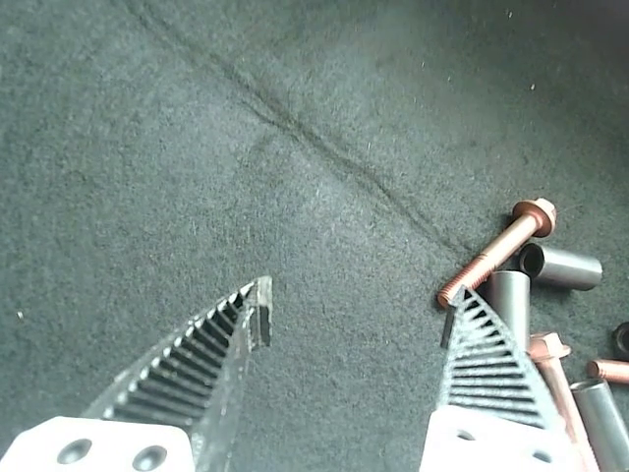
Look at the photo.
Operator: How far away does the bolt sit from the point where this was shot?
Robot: Somewhere near 0.190 m.
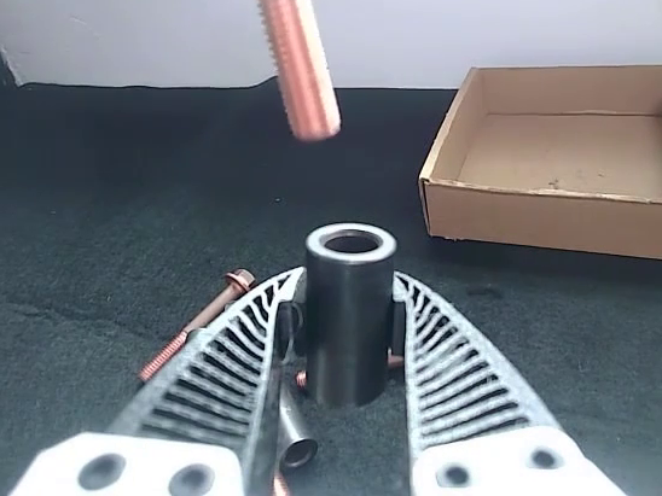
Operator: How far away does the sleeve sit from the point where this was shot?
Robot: Somewhere near 0.117 m.
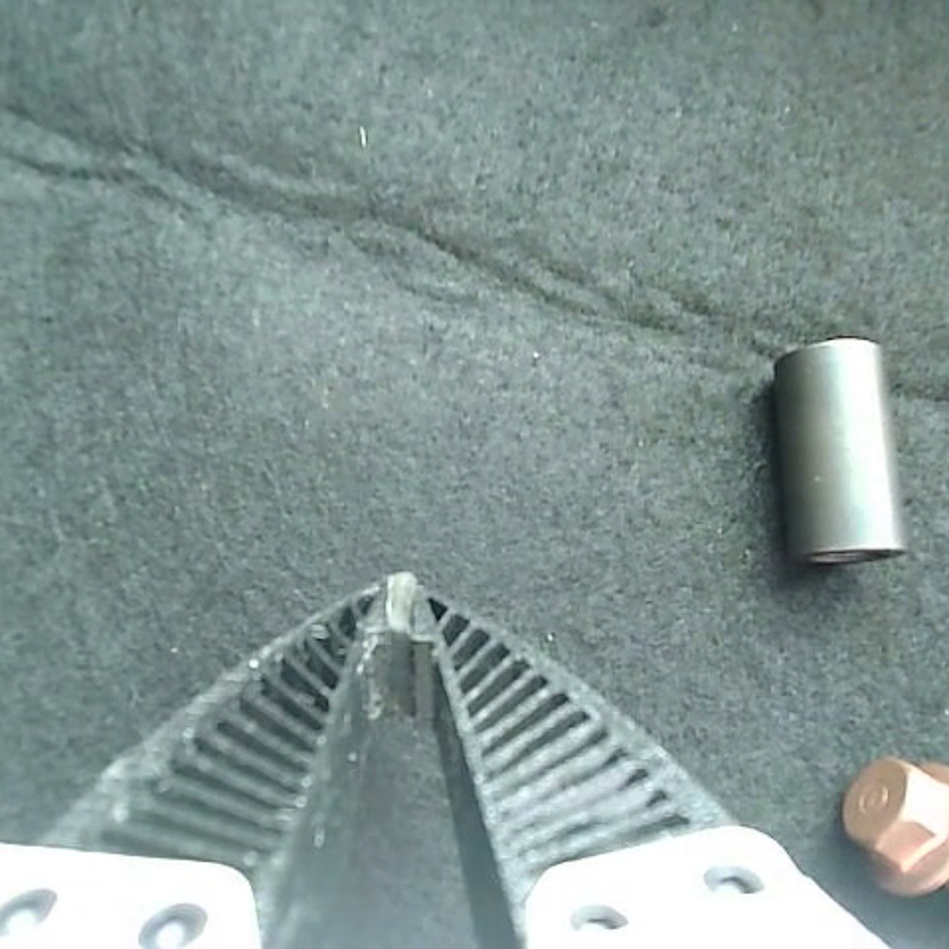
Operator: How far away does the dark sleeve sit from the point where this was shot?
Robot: Somewhere near 0.134 m.
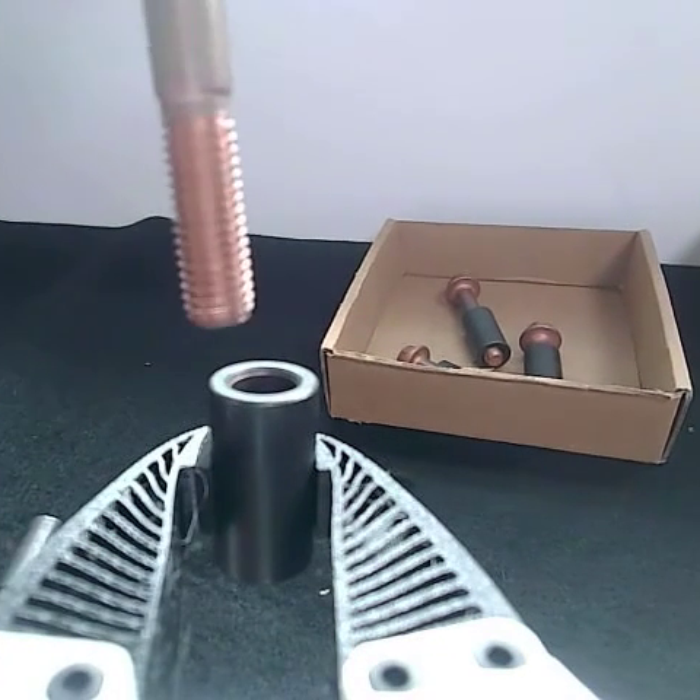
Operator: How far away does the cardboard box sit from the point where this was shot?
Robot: Somewhere near 0.287 m.
